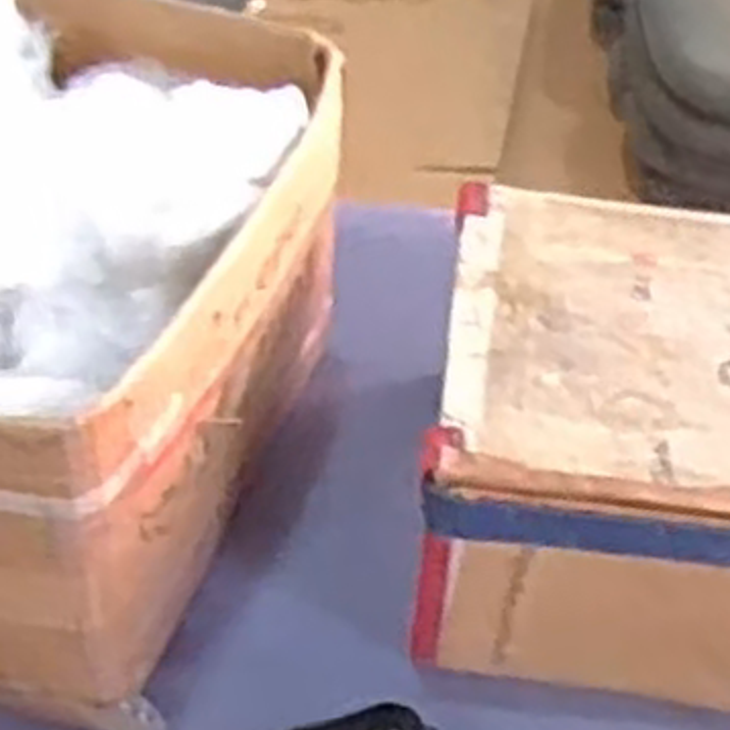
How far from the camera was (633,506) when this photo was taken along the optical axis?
0.628 meters

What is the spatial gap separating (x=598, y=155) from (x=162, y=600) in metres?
1.561

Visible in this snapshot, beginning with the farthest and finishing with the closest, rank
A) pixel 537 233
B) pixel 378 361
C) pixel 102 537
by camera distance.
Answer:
1. pixel 378 361
2. pixel 537 233
3. pixel 102 537

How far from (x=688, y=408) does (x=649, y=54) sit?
4.863 feet

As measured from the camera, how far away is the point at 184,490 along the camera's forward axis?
0.645 metres

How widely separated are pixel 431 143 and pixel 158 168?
1.628 m

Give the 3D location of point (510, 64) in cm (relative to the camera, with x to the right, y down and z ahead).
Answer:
(22.2, -46.2, 239.2)

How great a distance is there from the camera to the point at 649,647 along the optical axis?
68.5 cm

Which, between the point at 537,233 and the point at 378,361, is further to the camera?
the point at 378,361

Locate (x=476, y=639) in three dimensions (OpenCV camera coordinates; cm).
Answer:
(5.1, 12.6, 68.6)

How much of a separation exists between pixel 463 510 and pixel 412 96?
1.773 m

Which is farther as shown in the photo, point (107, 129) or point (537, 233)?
point (537, 233)

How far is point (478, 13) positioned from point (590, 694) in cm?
193.0

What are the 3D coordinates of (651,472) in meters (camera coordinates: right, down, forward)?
(0.120, 0.046, 0.640)

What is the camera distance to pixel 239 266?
0.634 m

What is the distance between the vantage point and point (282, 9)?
253.9cm

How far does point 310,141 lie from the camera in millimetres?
690

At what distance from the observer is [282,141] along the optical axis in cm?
67.1

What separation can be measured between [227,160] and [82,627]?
213 millimetres

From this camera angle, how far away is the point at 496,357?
0.683 m

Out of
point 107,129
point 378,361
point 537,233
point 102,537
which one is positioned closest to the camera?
point 102,537

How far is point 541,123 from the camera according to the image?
2.229m

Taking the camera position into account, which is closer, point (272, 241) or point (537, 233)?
point (272, 241)
